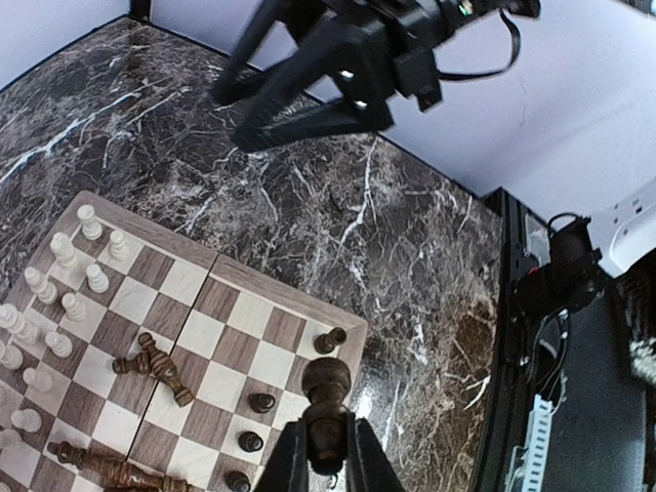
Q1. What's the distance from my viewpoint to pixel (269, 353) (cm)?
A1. I'd estimate 26.1 centimetres.

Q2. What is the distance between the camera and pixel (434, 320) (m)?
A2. 0.363 metres from the camera.

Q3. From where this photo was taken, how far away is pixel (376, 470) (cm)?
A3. Looks like 6.3 centimetres.

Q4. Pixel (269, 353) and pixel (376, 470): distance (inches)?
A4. Looks like 8.1 inches.

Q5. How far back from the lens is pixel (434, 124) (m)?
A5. About 0.512 metres.

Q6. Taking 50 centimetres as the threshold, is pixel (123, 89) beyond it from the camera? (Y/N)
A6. N

